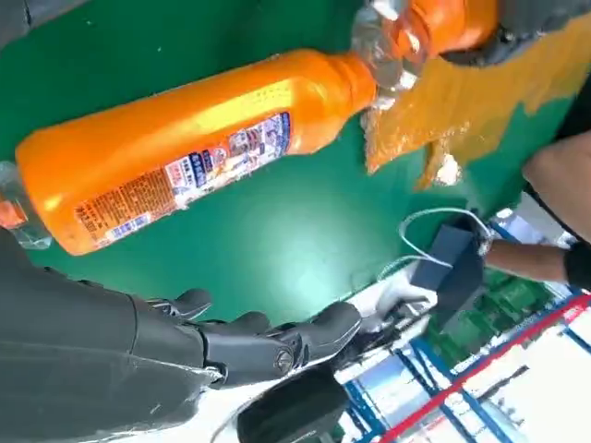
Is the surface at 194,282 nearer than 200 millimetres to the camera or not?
No.

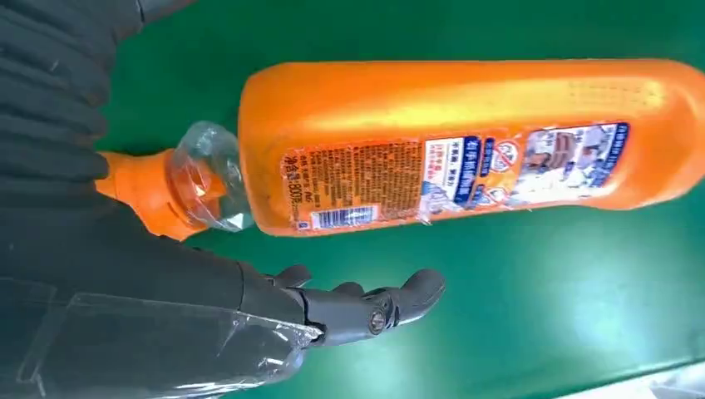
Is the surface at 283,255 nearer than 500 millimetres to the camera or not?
Yes.

